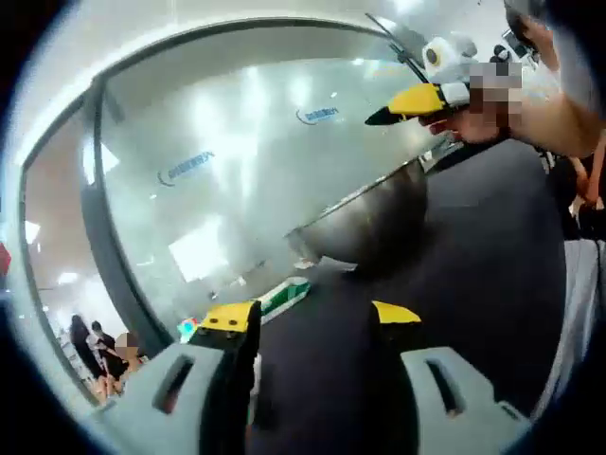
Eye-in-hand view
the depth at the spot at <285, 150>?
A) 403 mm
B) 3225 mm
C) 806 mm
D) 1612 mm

C

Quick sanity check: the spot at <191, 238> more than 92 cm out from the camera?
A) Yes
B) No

B

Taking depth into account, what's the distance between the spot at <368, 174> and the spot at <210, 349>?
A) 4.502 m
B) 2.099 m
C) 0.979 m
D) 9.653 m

C

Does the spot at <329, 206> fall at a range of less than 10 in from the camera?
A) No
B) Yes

A

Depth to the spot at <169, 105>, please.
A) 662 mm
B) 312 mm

A

